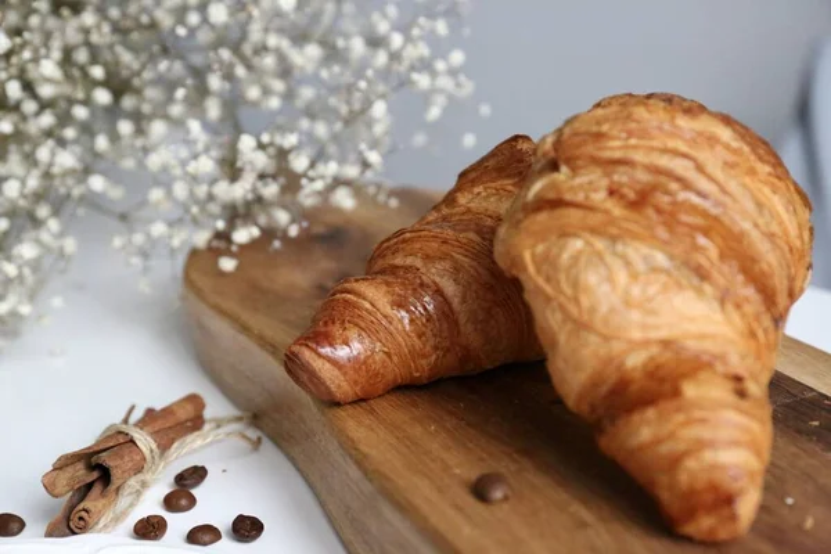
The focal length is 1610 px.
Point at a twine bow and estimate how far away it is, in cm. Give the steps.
Position in the image: (164, 460)
Opposite edges: (90, 529), (249, 414)
Apparent span = √((249 - 90)² + (529 - 414)²) = 196 px
Actual span ≈ 6.3 cm
Distance from the camera = focal length × actual span / apparent span = 1610 × 6.3 / 196 = 51.8 cm
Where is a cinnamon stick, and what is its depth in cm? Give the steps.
Position in the image: (114, 461)
Opposite edges: (46, 489), (204, 424)
Apparent span = √((204 - 46)² + (489 - 424)²) = 171 px
Actual span ≈ 5.4 cm
Distance from the camera = focal length × actual span / apparent span = 1610 × 5.4 / 171 = 50.8 cm
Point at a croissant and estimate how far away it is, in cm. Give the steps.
Position in the image: (665, 294)
Opposite edges: (628, 94), (711, 539)
Apparent span = √((711 - 628)² + (539 - 94)²) = 453 px
Actual span ≈ 12.4 cm
Distance from the camera = focal length × actual span / apparent span = 1610 × 12.4 / 453 = 44.1 cm
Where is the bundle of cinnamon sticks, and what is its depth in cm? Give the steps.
Position in the image: (112, 466)
Opposite edges: (46, 528), (201, 396)
Apparent span = √((201 - 46)² + (528 - 396)²) = 204 px
Actual span ≈ 6.4 cm
Distance from the camera = focal length × actual span / apparent span = 1610 × 6.4 / 204 = 50.5 cm
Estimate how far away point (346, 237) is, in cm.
64.0
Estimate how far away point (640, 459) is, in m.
0.430
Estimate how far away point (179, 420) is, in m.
0.546
